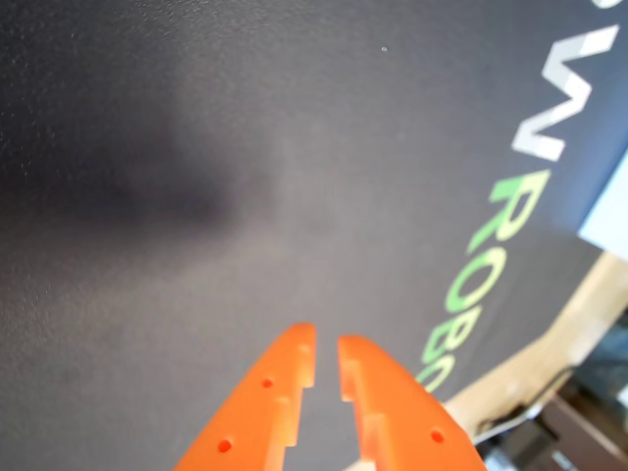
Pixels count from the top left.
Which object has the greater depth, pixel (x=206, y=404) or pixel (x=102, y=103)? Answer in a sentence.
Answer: Checking pixel (x=206, y=404) against pixel (x=102, y=103), the farther from the camera turns out to be pixel (x=206, y=404).
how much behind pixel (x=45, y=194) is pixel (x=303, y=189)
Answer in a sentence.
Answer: The offset in depth of pixel (x=303, y=189) relative to pixel (x=45, y=194) is 0.050 meters.
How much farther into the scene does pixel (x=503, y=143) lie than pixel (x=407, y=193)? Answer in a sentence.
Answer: Along the optical axis, pixel (x=503, y=143) is offset behind pixel (x=407, y=193) by 0.029 meters.
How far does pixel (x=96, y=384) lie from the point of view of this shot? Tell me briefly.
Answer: The image puts pixel (x=96, y=384) at a depth of 0.134 meters.
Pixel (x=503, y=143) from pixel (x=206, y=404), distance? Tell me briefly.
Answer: The Euclidean distance from pixel (x=503, y=143) to pixel (x=206, y=404) measures 0.325 meters.
